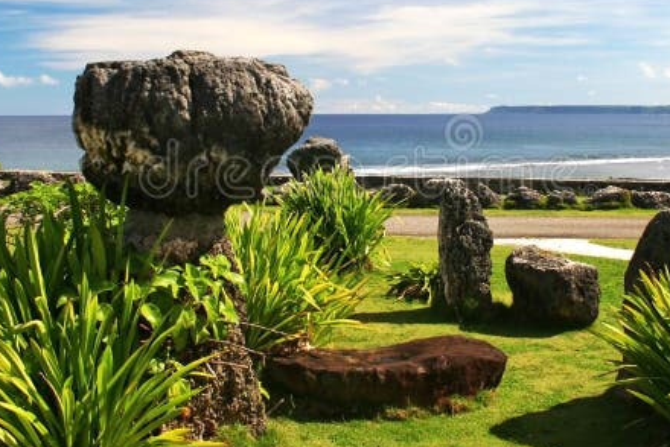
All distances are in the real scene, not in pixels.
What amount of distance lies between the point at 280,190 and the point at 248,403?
1127cm

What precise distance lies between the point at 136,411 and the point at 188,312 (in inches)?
31.4

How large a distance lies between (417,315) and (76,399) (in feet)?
21.6

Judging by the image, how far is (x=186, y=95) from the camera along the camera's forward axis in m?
5.36

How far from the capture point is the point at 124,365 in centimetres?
454

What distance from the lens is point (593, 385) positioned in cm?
767

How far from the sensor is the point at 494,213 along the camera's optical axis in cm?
2314

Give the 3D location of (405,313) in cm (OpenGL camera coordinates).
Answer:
(93, -118, -1074)

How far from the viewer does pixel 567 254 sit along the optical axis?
15.0 m

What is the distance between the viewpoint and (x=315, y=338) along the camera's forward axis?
7849 mm

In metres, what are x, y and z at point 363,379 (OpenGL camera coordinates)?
(0.24, -1.28, -6.83)

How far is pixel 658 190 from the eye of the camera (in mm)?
25734

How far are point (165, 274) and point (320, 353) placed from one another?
7.42ft

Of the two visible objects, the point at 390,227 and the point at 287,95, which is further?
the point at 390,227

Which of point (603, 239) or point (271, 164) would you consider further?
point (603, 239)

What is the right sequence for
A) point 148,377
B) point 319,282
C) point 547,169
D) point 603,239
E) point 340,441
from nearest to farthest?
point 148,377
point 340,441
point 319,282
point 603,239
point 547,169

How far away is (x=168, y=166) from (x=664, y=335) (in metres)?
3.67

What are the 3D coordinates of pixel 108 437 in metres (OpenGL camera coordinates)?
(-1.21, -1.14, -4.52)

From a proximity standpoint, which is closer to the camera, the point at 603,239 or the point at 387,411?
the point at 387,411

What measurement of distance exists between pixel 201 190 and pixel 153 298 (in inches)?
32.8

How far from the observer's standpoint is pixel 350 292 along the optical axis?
327 inches

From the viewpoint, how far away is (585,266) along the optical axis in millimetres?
9969

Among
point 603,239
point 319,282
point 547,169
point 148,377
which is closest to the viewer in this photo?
point 148,377
